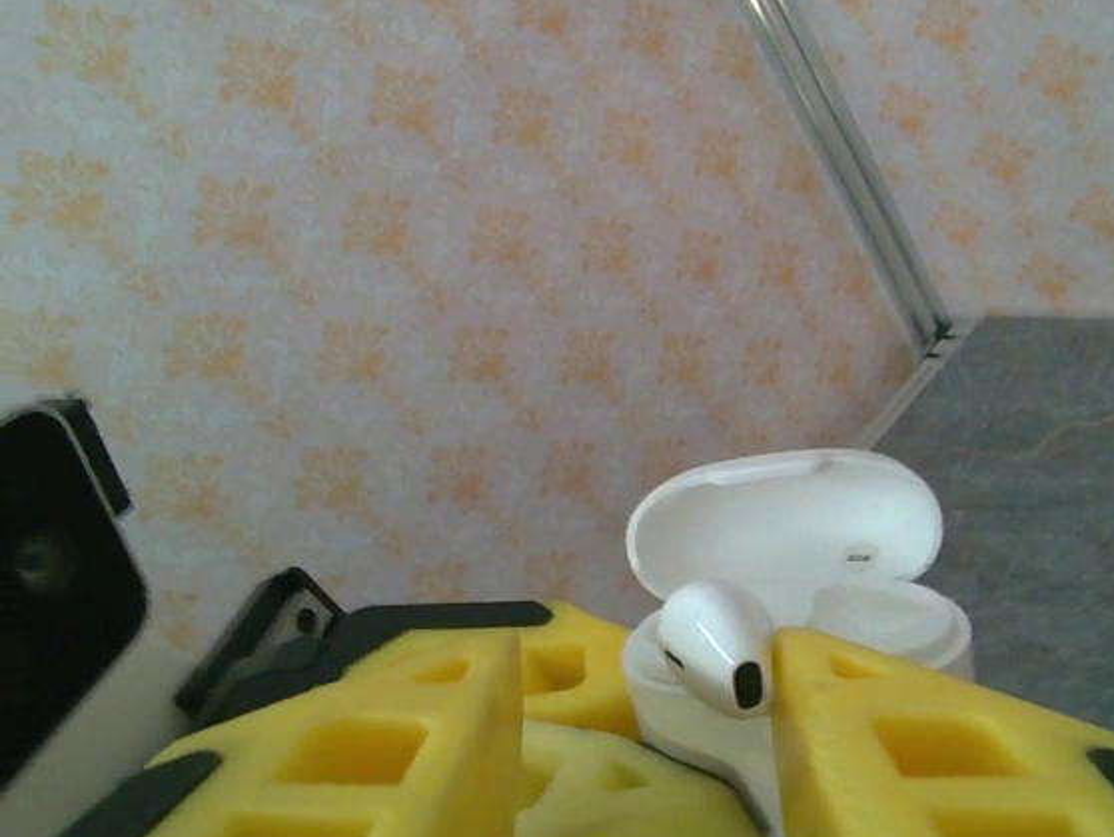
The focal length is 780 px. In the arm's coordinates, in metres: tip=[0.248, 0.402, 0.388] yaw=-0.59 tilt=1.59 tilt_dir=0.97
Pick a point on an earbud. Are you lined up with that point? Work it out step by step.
Earbud: pixel (711, 628)
Going straight down, the gripper lands at: (692, 717)
Offset right in the picture ≈ 0.009 m
Offset up in the picture ≈ 0.001 m
Picture right, in the arm's axes = (cos(yaw), sin(yaw)) = (cos(-0.59), sin(-0.59)) = (0.831, -0.556)
Picture up, in the arm's axes = (-sin(yaw), cos(yaw)) = (0.556, 0.831)
Move = offset right × picture right + offset up × picture up = 0.009 × (0.831, -0.556) + 0.001 × (0.556, 0.831) = (0.008, -0.004) m
Goal = tip + move = (0.248, 0.402) + (0.008, -0.004) = (0.256, 0.398) m
Length of the move = √(0.008² + (-0.004)²) = 0.009 m
Lined up (within 0.02 m)? 0.009 < 0.02, so yes
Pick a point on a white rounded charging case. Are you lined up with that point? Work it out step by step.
White rounded charging case: pixel (827, 534)
Going straight down, the gripper lands at: (692, 717)
Offset right in the picture ≈ 0.023 m
Offset up in the picture ≈ 0.025 m
Picture right, in the arm's axes = (cos(yaw), sin(yaw)) = (cos(-0.59), sin(-0.59)) = (0.831, -0.556)
Picture up, in the arm's axes = (-sin(yaw), cos(yaw)) = (0.556, 0.831)
Move = offset right × picture right + offset up × picture up = 0.023 × (0.831, -0.556) + 0.025 × (0.556, 0.831) = (0.033, 0.008) m
Goal = tip + move = (0.248, 0.402) + (0.033, 0.008) = (0.281, 0.410) m
Length of the move = √(0.033² + 0.008²) = 0.034 m
Lined up (within 0.02 m)? 0.034 ≥ 0.02, so no
